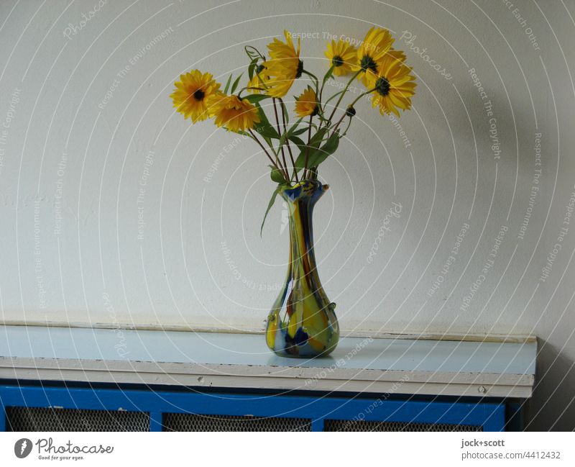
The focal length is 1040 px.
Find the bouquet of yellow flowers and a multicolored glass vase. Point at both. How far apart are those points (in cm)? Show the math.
Bouquet of yellow flowers: at (300, 154), depth ≈ 143.5 cm
Multicolored glass vase: at (302, 286), depth ≈ 140.7 cm
Offset in the image plane ≈ 18.2 cm
Depth offset = 143.5 − 140.7 = 2.8 cm
Distance = √(offset in the image plane² + depth offset²) = √(18.2² + 2.8²) = 18.4 cm
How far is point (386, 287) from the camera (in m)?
1.607
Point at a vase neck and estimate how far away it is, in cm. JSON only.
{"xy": [302, 223], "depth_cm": 141.8}
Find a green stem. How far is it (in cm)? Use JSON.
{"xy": [287, 139], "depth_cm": 143.4}
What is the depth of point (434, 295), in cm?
159.9
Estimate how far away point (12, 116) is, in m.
1.677
